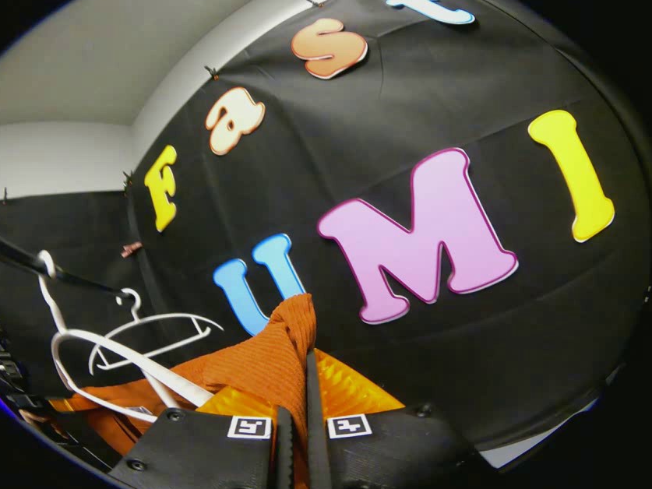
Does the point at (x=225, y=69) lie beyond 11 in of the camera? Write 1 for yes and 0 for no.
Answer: 1
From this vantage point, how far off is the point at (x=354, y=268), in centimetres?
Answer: It's 49.4 cm away.
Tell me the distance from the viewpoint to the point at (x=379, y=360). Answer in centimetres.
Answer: 49.5 cm, roughly.
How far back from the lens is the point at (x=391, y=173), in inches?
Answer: 17.7 in or so.
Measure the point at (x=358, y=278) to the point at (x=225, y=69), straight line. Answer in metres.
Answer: Estimated: 0.900 m.
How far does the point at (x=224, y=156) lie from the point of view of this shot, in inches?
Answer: The depth is 25.1 in.
